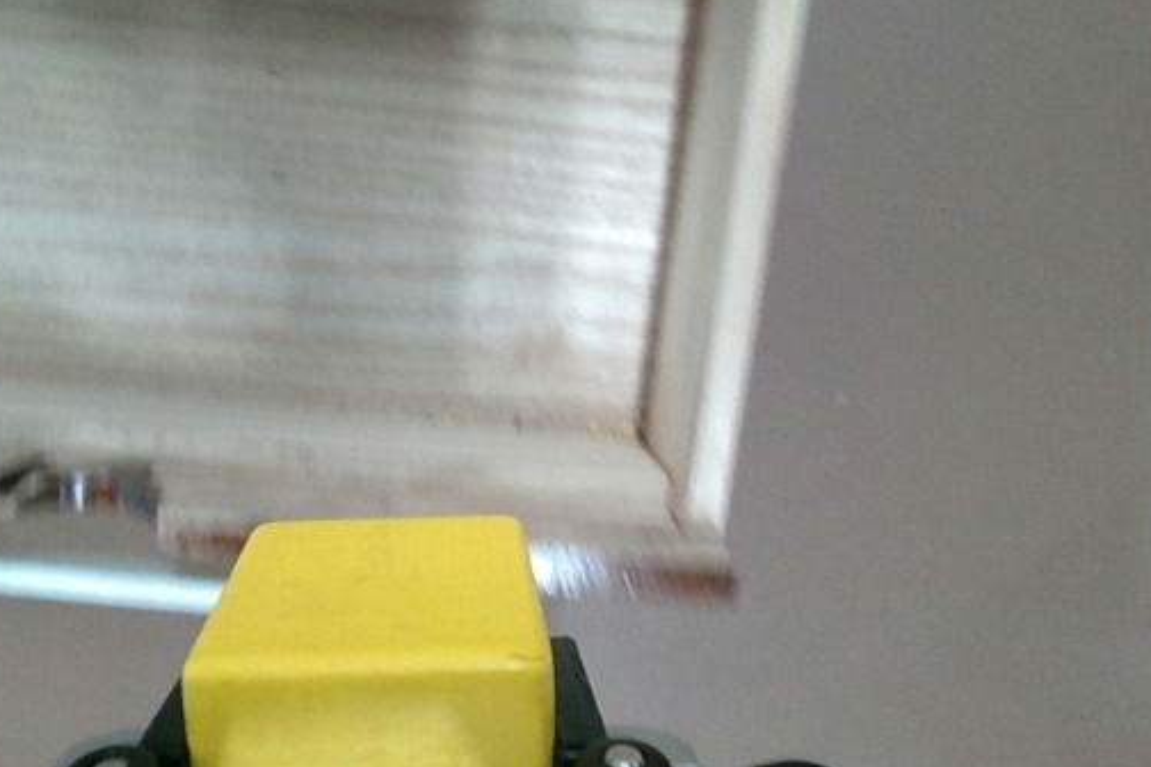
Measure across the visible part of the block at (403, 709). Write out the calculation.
Physical span ≈ 4.9 cm
Edge pixels: (186, 709), (551, 709)
Apparent span = 551 − 186 = 365 px
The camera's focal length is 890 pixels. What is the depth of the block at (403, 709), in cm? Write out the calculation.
Depth = focal length × physical span / apparent span = 890 × 4.9 / 365 = 11.9 cm
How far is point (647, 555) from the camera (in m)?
0.214
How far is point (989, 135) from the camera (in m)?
0.368
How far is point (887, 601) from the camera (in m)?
0.397
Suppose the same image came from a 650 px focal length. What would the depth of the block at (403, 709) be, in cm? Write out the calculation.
Depth = focal length × physical span / apparent span = 650 × 4.9 / 365 = 8.7 cm
